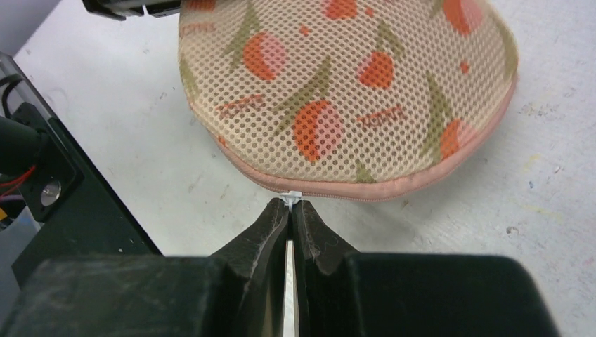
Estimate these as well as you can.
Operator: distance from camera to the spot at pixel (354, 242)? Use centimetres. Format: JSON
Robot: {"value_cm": 21.1}
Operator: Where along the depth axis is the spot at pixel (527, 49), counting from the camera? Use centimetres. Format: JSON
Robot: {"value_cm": 21.1}
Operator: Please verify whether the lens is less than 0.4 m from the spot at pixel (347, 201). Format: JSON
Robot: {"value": true}
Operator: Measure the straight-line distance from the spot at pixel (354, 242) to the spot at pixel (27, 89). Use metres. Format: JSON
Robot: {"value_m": 0.526}
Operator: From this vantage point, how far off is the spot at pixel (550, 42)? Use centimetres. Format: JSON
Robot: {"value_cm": 20.7}
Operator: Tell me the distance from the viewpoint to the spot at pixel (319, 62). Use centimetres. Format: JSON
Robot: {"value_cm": 15.4}
